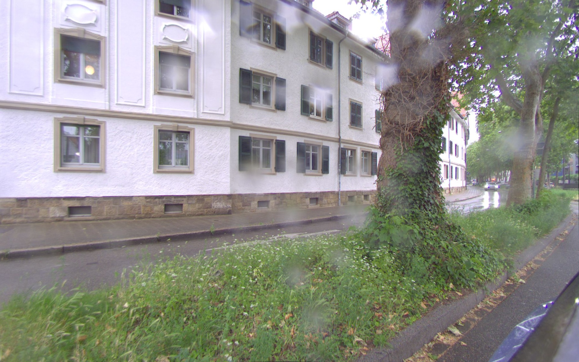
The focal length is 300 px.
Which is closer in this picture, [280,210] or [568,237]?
[568,237]

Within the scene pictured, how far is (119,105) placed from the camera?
36.5ft

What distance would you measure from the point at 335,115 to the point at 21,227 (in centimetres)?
1474

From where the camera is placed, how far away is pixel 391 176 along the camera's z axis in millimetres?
4847

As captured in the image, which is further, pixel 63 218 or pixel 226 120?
pixel 226 120

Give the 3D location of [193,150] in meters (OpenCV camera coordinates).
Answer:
(-3.74, -1.05, 12.18)

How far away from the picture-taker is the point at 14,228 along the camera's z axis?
29.6 feet

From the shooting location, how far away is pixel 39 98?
10.2 meters

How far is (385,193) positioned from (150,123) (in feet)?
32.2

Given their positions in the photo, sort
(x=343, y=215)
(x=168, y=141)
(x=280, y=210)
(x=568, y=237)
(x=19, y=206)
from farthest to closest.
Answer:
(x=280, y=210), (x=343, y=215), (x=168, y=141), (x=19, y=206), (x=568, y=237)

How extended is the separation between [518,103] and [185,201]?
1332 centimetres

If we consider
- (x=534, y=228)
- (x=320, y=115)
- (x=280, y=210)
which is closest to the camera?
(x=534, y=228)

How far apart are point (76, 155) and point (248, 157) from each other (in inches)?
259

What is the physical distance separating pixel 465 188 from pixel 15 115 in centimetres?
4990

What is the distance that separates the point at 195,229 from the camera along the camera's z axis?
9219mm

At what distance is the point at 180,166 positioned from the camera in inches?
480

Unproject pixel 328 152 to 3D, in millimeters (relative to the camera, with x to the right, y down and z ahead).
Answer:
(2436, -1365, 17001)

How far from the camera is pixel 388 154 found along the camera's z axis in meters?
5.01

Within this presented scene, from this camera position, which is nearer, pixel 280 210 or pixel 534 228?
pixel 534 228

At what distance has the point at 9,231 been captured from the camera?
28.3 ft

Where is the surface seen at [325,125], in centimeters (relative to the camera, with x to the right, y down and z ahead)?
(225, -282, 1691)

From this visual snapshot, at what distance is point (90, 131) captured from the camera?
11259 millimetres

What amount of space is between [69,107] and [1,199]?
3548mm
